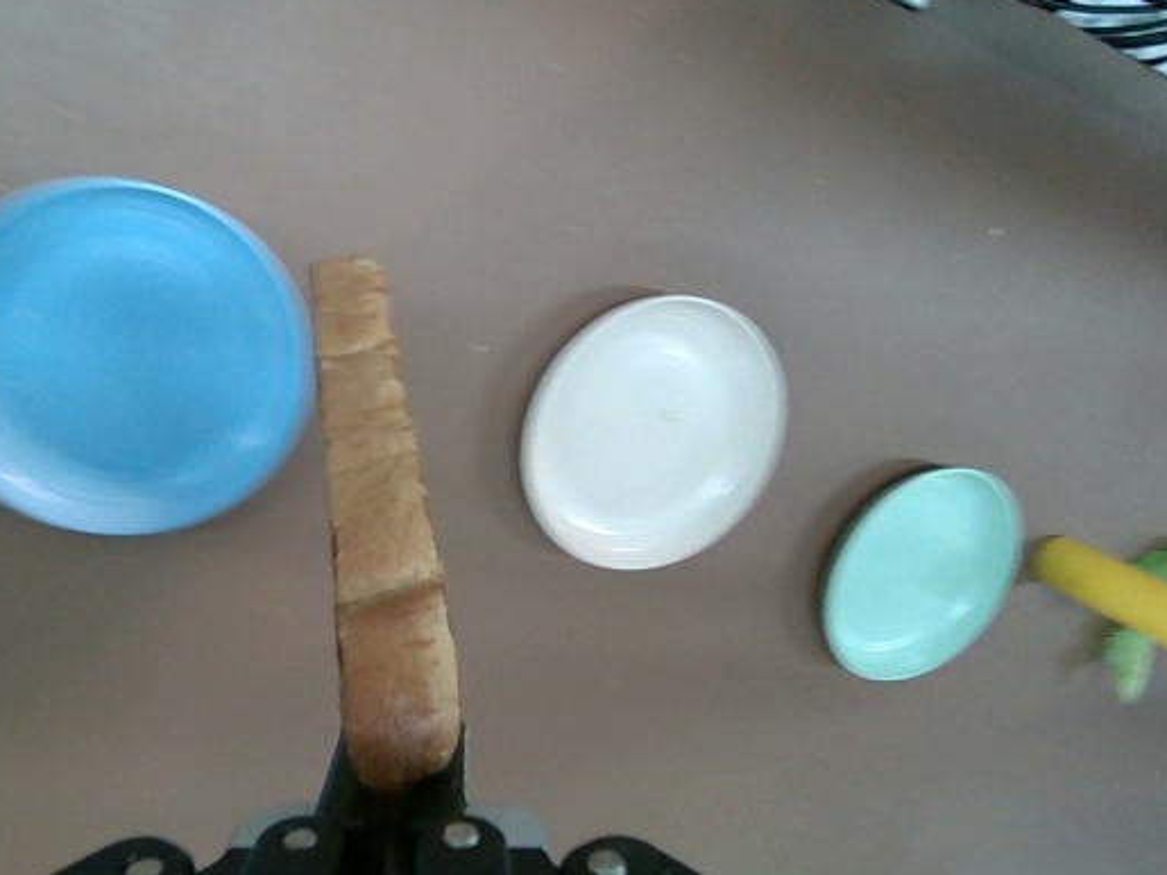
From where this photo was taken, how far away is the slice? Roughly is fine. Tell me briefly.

Around 15 cm.

